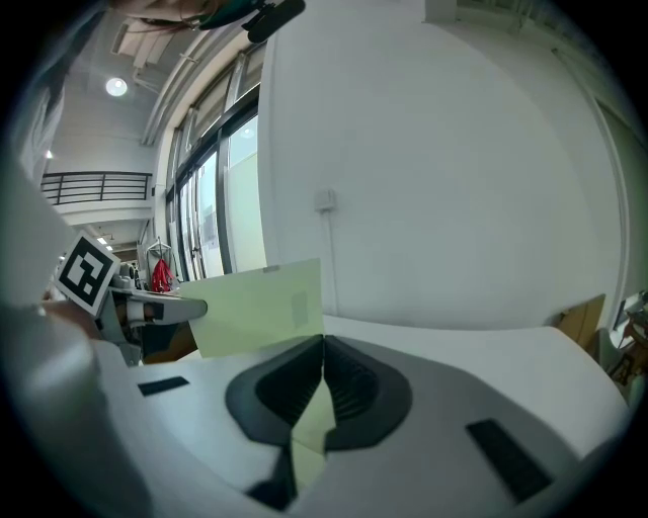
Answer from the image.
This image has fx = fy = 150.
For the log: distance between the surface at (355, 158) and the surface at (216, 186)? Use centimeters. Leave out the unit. 157.9
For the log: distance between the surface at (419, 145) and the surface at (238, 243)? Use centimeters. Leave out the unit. 160.3
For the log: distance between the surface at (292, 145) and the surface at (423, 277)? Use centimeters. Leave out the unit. 83.9
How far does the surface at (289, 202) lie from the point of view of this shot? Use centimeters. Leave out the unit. 70.0
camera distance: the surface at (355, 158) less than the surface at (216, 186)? Yes.
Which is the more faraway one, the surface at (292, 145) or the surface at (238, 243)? surface at (238, 243)
